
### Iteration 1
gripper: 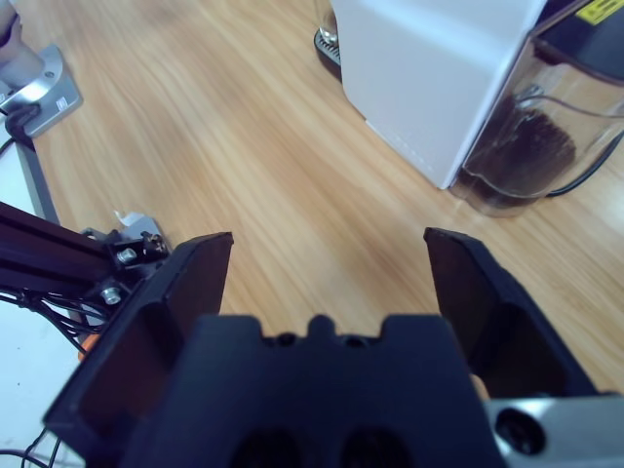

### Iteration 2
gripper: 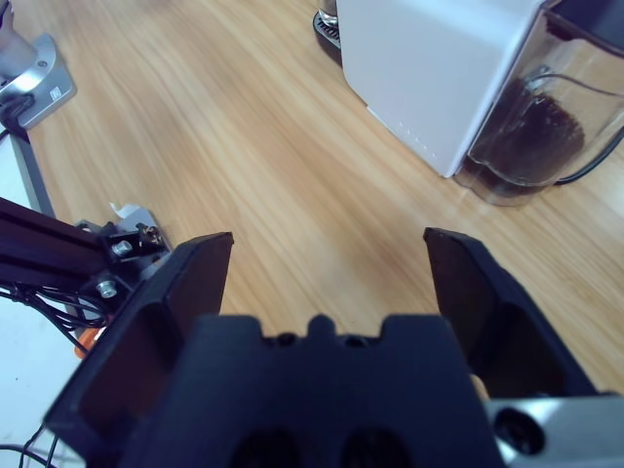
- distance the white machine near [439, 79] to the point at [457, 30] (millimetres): 40
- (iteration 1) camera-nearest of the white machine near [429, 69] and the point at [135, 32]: white machine near [429, 69]
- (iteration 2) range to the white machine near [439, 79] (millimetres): 211
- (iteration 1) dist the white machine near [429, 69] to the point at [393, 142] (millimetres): 112
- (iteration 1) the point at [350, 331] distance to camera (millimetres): 272
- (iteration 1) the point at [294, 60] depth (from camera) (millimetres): 390
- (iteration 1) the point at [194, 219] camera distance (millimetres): 333
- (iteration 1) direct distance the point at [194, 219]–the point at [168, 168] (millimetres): 87
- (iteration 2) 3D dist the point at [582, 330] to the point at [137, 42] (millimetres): 644
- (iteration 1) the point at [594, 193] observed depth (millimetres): 279
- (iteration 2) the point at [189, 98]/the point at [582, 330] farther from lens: point at [189, 98]
